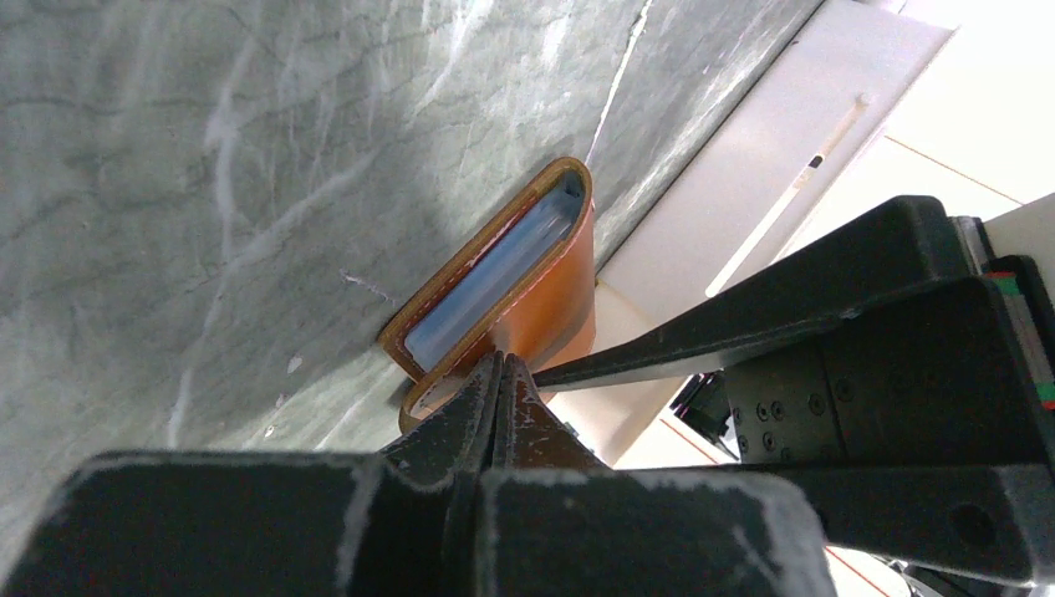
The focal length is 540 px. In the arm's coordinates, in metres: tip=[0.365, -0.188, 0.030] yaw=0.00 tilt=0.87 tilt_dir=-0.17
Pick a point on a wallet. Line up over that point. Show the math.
Wallet: pixel (503, 301)
Going straight down, the gripper lands at: (445, 317)
Gap right in the picture ≈ 0.007 m
Gap up in the picture ≈ 0.017 m
Picture right, in the arm's axes = (cos(yaw), sin(yaw)) = (cos(0.00), sin(0.00)) = (1.000, 0.000)
Picture up, in the arm's axes = (-sin(yaw), cos(yaw)) = (0.000, 1.000)
Move = gap right * picture right + gap up * picture up = 0.007 * (1.000, 0.000) + 0.017 * (0.000, 1.000) = (0.007, 0.017) m
Goal = tip + move = (0.365, -0.188) + (0.007, 0.017) = (0.372, -0.171) m
Length of the move = sqrt(0.007^2 + 0.017^2) = 0.018 m
Already lined up (within 0.02 m)? 0.018 < 0.02, so yes
